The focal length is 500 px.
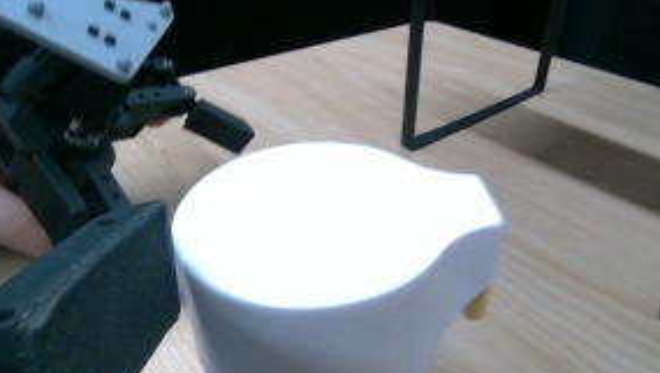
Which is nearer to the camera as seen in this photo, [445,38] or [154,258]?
[154,258]

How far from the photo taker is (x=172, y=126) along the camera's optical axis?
447 millimetres

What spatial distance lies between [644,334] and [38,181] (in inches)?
12.42

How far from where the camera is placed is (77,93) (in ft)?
0.88

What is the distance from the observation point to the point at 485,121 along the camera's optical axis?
17.84 inches

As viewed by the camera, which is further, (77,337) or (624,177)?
(624,177)

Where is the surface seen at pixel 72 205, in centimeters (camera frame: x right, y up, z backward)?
(-12.6, -0.9, -25.8)

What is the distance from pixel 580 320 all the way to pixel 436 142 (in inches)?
7.98

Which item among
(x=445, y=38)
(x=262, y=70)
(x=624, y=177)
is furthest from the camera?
(x=445, y=38)

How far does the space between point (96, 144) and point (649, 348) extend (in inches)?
11.88

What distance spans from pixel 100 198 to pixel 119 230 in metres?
0.21

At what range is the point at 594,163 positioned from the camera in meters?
0.39

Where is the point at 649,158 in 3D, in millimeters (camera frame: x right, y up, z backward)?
(264, 23, -392)

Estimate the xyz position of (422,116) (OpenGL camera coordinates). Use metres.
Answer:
(0.087, 0.065, -0.462)

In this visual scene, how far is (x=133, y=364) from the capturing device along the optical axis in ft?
0.27

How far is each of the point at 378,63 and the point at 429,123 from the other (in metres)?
0.16

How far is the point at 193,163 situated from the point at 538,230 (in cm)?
25.7

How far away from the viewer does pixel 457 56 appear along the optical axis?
60.4 cm

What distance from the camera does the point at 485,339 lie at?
0.25 m

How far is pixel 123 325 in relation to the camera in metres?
0.08

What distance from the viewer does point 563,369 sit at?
22.8 centimetres

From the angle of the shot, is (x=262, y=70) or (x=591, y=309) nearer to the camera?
(x=591, y=309)

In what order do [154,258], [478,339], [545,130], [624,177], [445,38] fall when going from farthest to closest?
[445,38]
[545,130]
[624,177]
[478,339]
[154,258]
